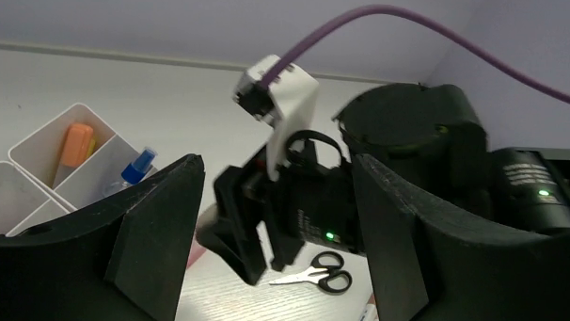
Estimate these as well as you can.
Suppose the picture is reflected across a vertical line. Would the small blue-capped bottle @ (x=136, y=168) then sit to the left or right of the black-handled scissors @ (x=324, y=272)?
right
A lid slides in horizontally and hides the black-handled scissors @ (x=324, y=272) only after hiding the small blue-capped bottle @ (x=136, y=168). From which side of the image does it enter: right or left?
left
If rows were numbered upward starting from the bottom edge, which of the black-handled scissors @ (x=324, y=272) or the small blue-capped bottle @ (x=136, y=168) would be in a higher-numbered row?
the small blue-capped bottle
